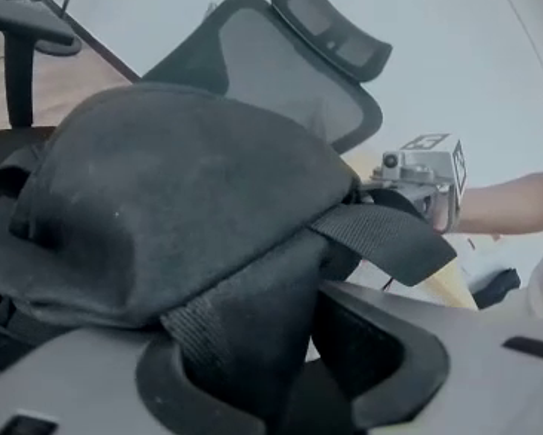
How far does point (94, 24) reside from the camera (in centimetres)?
100.1

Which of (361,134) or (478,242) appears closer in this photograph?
(361,134)

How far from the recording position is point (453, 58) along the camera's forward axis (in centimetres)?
85.6

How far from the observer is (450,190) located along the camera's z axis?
0.610 ft

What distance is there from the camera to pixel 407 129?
119.4 centimetres

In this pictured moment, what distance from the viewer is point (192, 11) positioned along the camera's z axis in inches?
36.59

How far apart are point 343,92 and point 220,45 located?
0.326m

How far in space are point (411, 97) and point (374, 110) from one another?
95.4cm

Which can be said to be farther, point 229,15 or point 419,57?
point 419,57

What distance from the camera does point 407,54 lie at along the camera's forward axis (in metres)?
0.910

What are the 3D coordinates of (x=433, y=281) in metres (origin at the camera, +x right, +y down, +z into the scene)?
(0.464, 0.206, 0.569)

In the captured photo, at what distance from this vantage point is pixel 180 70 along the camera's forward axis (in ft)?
1.414

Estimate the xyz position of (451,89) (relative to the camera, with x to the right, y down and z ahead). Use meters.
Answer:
(1.112, -0.728, 0.973)

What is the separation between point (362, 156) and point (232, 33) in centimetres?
72.1

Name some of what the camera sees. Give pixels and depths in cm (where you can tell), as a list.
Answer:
- armrest [12,14]
- black bag [162,201]
- black office chair [266,66]: 44.4 cm

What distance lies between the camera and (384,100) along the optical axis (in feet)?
3.629

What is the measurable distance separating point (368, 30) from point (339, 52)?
821 mm

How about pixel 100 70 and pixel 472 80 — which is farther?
pixel 100 70
